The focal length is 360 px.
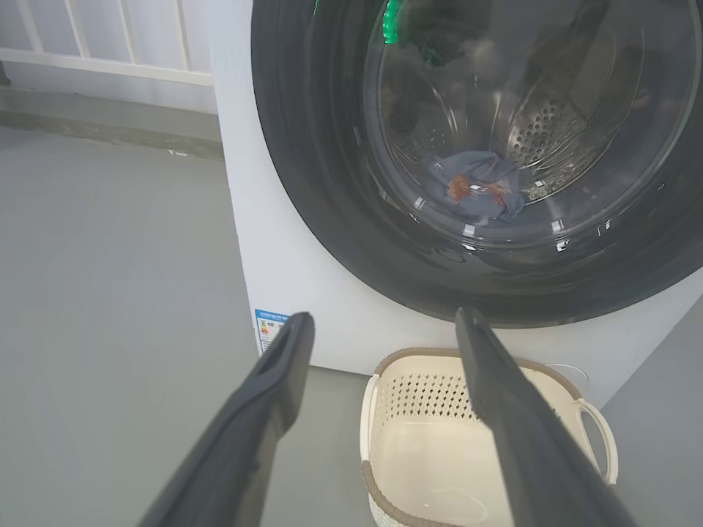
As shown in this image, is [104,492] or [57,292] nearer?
[104,492]

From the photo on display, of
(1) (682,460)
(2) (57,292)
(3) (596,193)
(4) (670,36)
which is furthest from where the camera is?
(2) (57,292)

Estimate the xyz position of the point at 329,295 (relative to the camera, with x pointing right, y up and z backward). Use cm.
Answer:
(-2.9, -4.3, -49.5)

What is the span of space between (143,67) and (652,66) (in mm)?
1267

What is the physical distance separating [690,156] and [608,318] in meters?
0.224

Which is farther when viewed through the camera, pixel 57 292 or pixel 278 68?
pixel 57 292

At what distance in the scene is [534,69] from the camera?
1.012ft

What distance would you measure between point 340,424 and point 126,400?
28.9cm

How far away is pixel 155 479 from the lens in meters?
0.437

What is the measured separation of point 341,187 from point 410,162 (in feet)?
0.287

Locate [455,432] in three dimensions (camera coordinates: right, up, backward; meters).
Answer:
(0.150, -0.246, -0.510)

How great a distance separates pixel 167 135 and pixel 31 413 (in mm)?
796

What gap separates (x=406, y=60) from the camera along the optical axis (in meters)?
0.326

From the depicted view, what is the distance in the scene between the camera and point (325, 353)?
0.569m

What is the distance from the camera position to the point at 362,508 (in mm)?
423

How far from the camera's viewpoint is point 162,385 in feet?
1.757

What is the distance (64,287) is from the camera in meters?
0.662

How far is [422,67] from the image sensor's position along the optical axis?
0.332 m

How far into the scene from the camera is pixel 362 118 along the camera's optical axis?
0.350 meters

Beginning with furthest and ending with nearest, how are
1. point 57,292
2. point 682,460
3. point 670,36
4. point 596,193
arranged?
1. point 57,292
2. point 682,460
3. point 596,193
4. point 670,36

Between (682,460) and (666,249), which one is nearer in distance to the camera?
(666,249)

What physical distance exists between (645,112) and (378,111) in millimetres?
246

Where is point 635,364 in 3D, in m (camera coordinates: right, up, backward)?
(0.393, -0.141, -0.453)
